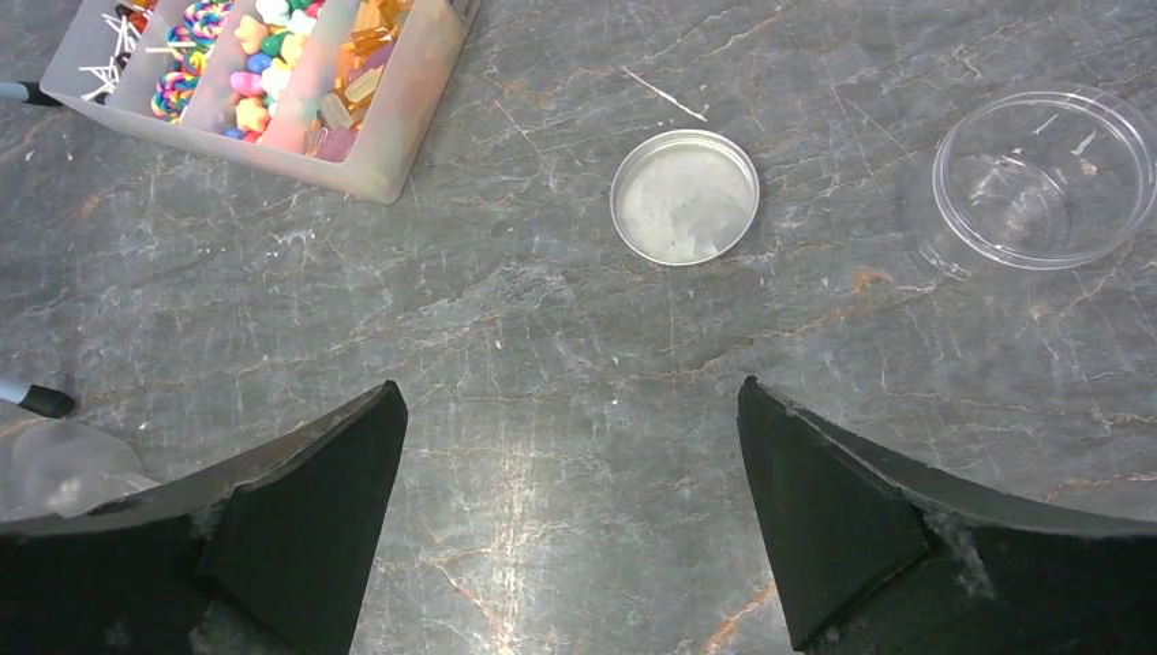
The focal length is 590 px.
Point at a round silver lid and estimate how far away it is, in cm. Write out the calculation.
Location: (684, 198)
Edge pixels: (609, 198), (759, 198)
Size in pixels = 759 - 609 = 150 px
Real size ~ 8.8 cm
Distance from the camera = focal length * real size / size in pixels = 590 * 8.8 / 150 = 34.6 cm
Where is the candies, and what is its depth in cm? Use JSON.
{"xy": [261, 56], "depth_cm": 41.1}
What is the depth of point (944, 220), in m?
0.310
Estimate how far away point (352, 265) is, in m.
0.397
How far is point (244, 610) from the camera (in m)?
0.078
